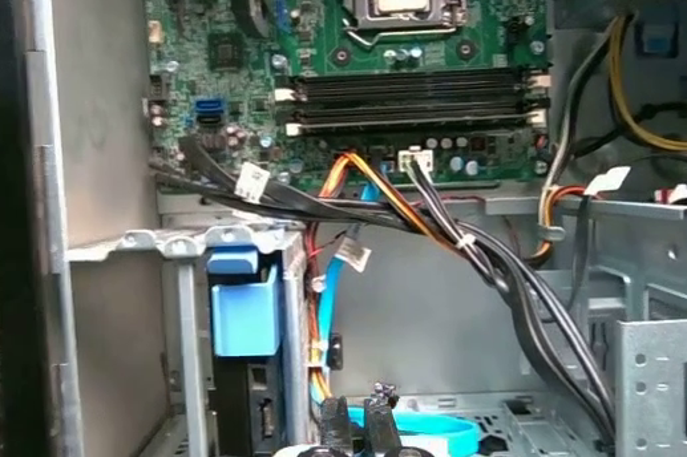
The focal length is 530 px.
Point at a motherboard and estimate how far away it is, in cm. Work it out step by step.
Position in the image: (326, 21)
Edges: (148, 39), (546, 39)
Size in the image = 546 - 148 = 398 px
Physical size: about 24.2 cm
Distance from the camera = focal length * physical size / size in the image = 530 * 24.2 / 398 = 32.2 cm
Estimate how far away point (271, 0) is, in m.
0.29
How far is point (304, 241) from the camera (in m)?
0.27
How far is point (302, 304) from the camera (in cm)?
22.7
